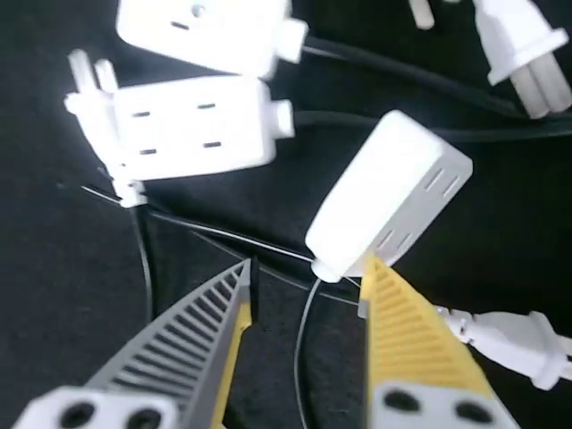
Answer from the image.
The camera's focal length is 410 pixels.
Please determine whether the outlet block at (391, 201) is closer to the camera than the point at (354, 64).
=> yes
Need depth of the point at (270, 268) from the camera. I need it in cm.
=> Maybe 15.3 cm.
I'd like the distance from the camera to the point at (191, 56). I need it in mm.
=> Somewhere near 127 mm.
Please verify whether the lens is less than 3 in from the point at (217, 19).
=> no
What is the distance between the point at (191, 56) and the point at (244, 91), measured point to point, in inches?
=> Estimated: 0.8 in.
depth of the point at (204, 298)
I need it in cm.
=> Roughly 10.5 cm.
